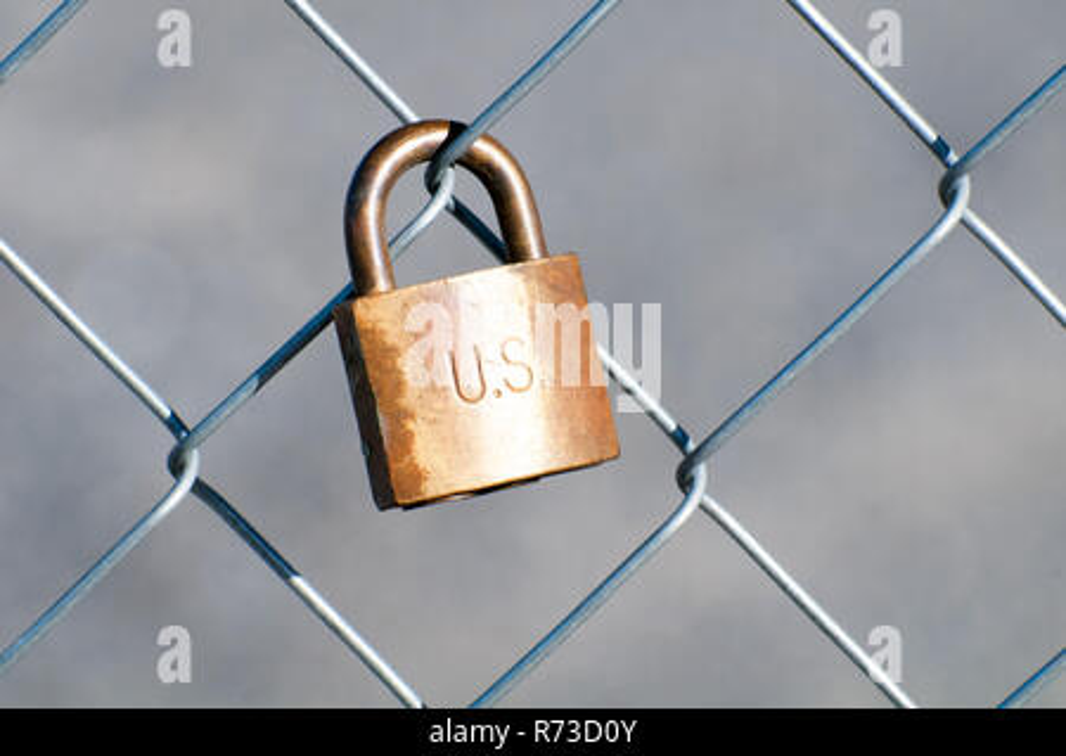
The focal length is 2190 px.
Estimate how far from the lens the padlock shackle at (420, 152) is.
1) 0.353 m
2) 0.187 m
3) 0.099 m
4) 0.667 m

1)

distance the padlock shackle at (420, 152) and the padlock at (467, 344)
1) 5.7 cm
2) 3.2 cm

2)

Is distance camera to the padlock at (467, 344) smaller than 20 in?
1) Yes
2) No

1)

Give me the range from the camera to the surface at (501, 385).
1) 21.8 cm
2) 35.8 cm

2)

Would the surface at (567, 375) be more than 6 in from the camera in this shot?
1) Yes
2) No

1)

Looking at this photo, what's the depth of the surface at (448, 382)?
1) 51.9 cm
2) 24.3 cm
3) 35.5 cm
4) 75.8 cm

3)

